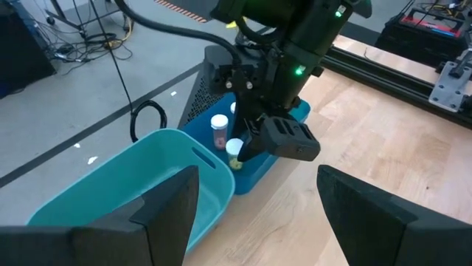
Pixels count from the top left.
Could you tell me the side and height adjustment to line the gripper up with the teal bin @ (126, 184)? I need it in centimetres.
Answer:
16.4 cm to the left and 11.9 cm down in the gripper's own frame.
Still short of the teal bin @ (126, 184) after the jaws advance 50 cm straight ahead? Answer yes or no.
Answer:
no
